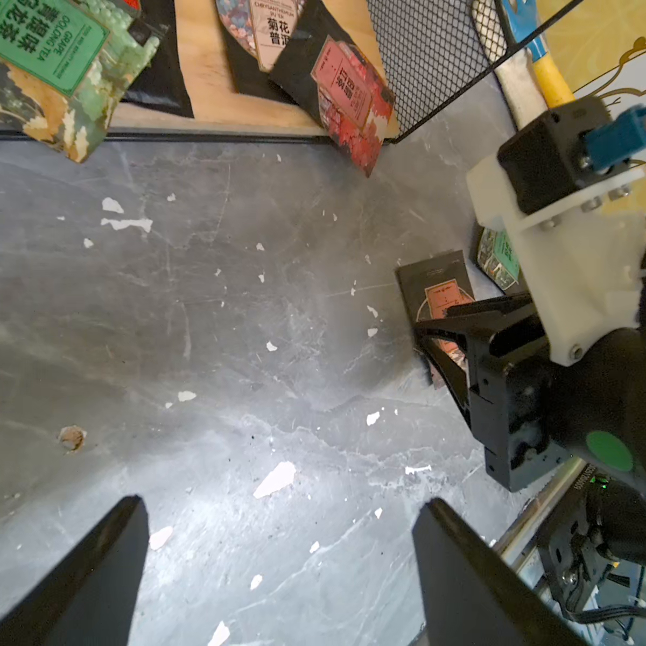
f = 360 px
[INFO] the green tea bag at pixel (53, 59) vertical alignment error from the gripper's centerline, hand camera (inches; count down as positive): -4
[INFO] required lateral move for the green tea bag: left
[INFO] remaining stroke from the gripper tips to the green tea bag (inches): 4
